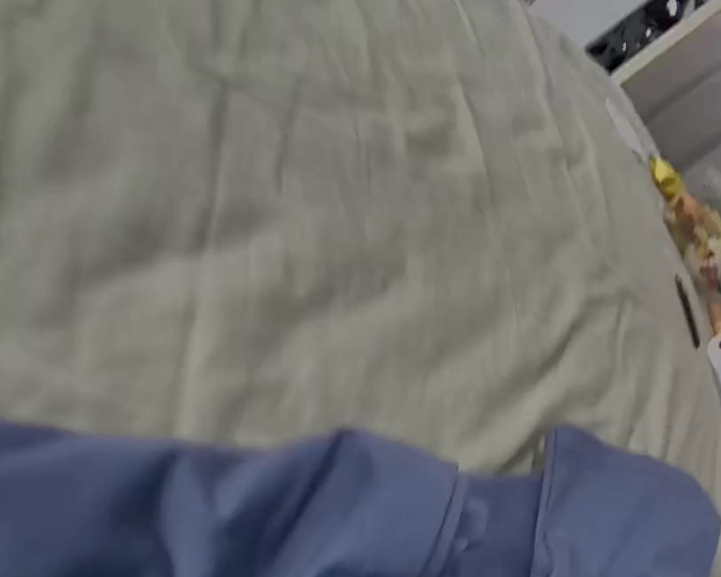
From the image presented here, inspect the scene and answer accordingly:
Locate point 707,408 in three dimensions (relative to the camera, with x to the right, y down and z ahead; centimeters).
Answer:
(42.5, 12.5, 51.7)

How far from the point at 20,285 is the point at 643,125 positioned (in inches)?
46.21

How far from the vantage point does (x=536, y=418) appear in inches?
10.98

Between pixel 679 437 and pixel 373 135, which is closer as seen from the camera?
pixel 373 135

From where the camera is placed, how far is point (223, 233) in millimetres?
203

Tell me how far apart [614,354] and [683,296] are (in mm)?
323

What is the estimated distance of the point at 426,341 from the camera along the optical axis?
247 millimetres

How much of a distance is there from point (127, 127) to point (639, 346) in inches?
17.53

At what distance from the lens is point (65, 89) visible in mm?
188

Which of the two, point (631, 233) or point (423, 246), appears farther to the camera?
point (631, 233)

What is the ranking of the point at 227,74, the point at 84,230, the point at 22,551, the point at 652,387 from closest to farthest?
the point at 22,551 → the point at 84,230 → the point at 227,74 → the point at 652,387

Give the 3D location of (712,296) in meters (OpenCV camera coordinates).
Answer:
(0.548, -0.009, 0.677)

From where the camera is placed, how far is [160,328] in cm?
16.4

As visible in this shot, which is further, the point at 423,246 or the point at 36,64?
the point at 423,246

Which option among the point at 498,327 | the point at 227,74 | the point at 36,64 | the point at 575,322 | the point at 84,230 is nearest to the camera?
the point at 84,230

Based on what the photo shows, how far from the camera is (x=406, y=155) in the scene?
31.9 centimetres

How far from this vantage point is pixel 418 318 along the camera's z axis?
251 millimetres

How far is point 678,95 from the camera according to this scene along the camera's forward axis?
93.5cm

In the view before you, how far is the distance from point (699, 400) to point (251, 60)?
568 mm

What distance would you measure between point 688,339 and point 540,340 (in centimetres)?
38.1

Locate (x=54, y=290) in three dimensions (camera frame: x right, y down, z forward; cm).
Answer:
(-9.8, -0.2, 14.4)

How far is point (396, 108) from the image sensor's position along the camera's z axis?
0.34 metres

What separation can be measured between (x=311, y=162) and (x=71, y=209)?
12.8 centimetres
